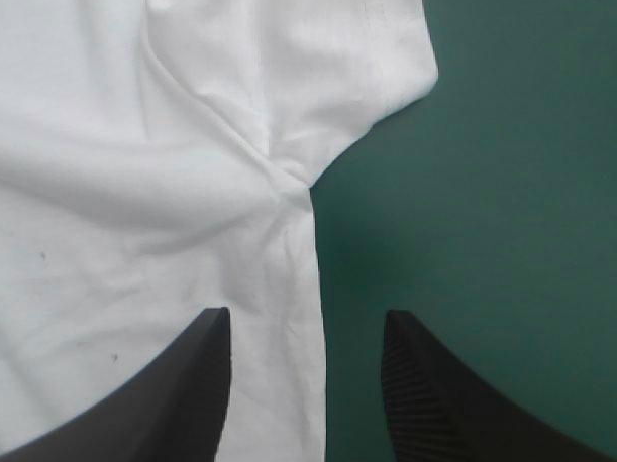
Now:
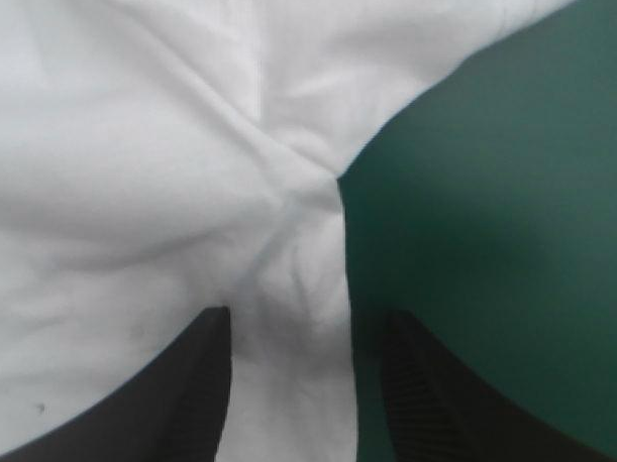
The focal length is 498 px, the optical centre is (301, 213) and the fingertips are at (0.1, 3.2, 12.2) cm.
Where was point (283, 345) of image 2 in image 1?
[278, 298]
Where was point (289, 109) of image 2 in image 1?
[283, 148]
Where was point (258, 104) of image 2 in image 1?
[267, 147]
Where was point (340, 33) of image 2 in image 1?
[309, 110]
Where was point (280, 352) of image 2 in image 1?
[276, 303]
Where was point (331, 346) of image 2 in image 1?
[308, 296]
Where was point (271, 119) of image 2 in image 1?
[273, 154]
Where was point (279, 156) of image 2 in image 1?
[278, 174]
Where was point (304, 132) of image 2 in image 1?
[291, 161]
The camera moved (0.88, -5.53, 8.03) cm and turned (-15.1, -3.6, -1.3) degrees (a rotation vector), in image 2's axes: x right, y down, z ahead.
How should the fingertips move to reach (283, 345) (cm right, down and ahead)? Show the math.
Same point in image 1: (278, 298)
Lens distortion: small
Without the rotation = (278, 298) rotated by (15.1, 3.6, 1.3) degrees = (309, 166)
Parallax in y = 166 − 345 = -179 px
Pixels from centre = 166 − 213 = -47 px
Depth = (focal length × move down − pixels from centre × move ahead) ÷ parallax = (498 × (-5.53) − (-47) × 8.03) ÷ (-179) = (-2753.94 − (-377.41)) ÷ (-179) = -2376.53 ÷ (-179) = 13.3 cm
Right of the camera = (x − centre x) × depth ÷ focal length = (283 − 301) × 13.3 ÷ 498 = -0.5 cm
Down from the camera = (y − centre y) × depth ÷ focal length = (345 − 213) × 13.3 ÷ 498 = 3.5 cm
Offset = (right, down, depth) − fingertips = (-0.5, 3.5, 13.3) − (0.1, 3.2, 12.2) = (-0.6, 0.3, 1.1) cm
Would the fingertips close on that exact spot? maybe
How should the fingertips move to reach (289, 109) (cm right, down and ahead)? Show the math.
Same point in image 1: (283, 148)
Lens distortion: small
Without the rotation = (283, 148) rotated by (15.1, 3.6, 1.3) degrees = (317, 6)
Parallax in y = 6 − 109 = -103 px
Pixels from centre = 6 − 213 = -207 px
Depth = (focal length × move down − pixels from centre × move ahead) ÷ parallax = (498 × (-5.53) − (-207) × 8.03) ÷ (-103) = (-2753.94 − (-1662.21)) ÷ (-103) = -1091.73 ÷ (-103) = 10.6 cm
Right of the camera = (x − centre x) × depth ÷ focal length = (289 − 301) × 10.6 ÷ 498 = -0.3 cm
Down from the camera = (y − centre y) × depth ÷ focal length = (109 − 213) × 10.6 ÷ 498 = -2.2 cm
Offset = (right, down, depth) − fingertips = (-0.3, -2.2, 10.6) − (0.1, 3.2, 12.2) = (-0.4, -5.4, -1.6) cm
Would the fingertips close on that exact spot? no
